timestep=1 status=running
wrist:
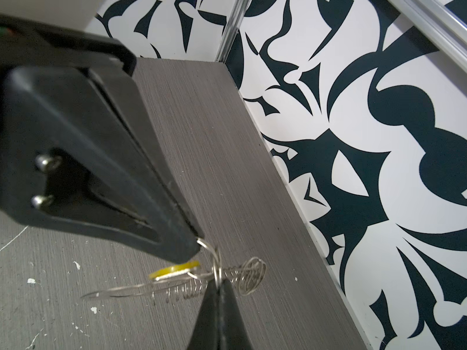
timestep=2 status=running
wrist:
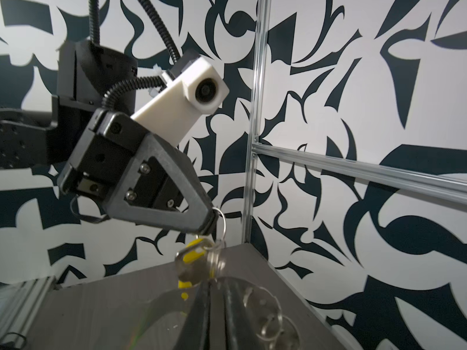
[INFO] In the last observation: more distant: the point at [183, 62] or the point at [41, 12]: The point at [41, 12]
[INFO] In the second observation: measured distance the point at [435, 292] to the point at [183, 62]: 550 mm
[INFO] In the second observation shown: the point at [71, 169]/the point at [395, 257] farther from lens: The point at [395, 257]
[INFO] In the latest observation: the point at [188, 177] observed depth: 128 mm
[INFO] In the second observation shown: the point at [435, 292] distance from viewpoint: 386 mm
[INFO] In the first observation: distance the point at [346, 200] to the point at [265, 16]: 547 mm
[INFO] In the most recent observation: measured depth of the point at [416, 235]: 405 mm
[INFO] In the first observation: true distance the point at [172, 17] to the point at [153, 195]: 733 mm
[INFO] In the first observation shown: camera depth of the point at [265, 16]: 604 mm
